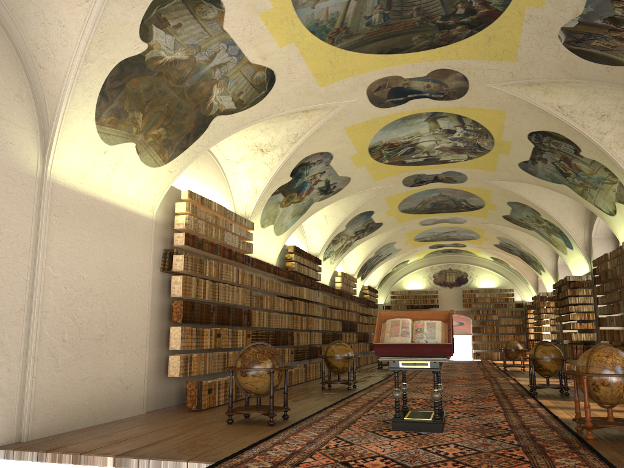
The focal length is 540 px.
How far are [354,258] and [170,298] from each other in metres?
19.1

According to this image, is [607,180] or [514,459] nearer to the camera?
[514,459]

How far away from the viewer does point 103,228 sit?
32.8ft

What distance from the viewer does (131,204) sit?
1088 cm

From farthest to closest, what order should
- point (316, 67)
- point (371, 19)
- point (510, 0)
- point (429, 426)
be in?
point (316, 67), point (371, 19), point (510, 0), point (429, 426)

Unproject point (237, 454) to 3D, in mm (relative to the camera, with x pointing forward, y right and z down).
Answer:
(7033, -972, 2727)

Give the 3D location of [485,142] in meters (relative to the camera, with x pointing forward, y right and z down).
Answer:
(16.24, 5.21, -3.08)

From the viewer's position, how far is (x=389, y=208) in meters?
24.0

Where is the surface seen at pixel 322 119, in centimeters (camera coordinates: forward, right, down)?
(1396, 26, -325)

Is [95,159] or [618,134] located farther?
[618,134]

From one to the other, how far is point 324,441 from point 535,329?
2573 cm

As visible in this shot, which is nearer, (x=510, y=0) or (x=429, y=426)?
(x=429, y=426)

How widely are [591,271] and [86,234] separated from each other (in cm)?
1847

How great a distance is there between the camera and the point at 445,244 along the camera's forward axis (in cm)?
3520

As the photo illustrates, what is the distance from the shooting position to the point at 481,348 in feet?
121

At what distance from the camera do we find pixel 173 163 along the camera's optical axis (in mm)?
11598

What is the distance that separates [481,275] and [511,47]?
29.5m

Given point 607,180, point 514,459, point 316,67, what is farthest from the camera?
point 607,180

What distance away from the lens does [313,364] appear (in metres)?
20.0

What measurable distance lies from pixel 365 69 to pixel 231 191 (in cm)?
576

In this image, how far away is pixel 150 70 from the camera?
9.38 meters

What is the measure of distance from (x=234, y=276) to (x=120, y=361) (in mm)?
4505

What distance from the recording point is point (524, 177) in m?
18.3
